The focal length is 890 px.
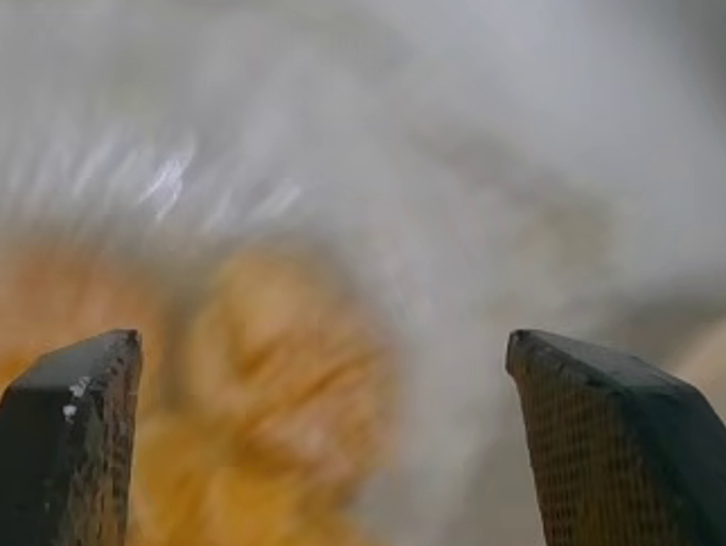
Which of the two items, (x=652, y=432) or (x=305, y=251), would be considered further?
(x=305, y=251)

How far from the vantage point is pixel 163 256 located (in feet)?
0.761

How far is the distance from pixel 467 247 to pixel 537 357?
15.4 centimetres

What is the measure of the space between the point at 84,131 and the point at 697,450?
7.85 inches

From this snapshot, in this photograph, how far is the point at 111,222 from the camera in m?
0.232

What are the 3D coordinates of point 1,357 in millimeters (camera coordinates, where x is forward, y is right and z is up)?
(205, -87, -20)

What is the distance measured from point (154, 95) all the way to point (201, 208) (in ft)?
0.115

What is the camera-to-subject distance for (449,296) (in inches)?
9.84

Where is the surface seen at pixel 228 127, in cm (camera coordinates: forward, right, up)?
(24.8, -3.8, 4.1)

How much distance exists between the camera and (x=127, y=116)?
241mm

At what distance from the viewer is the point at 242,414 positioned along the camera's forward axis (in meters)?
0.207

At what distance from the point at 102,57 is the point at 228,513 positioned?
0.130 m

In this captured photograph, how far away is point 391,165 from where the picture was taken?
25.6cm

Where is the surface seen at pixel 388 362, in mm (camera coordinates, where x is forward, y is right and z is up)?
(242, 6, -24)

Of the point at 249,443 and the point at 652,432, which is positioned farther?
the point at 249,443

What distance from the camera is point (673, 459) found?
0.239ft

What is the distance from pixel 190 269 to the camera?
23.3cm

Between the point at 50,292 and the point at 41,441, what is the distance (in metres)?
0.160

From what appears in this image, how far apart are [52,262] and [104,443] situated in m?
0.156

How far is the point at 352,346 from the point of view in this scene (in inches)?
8.91

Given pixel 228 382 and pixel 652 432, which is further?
pixel 228 382
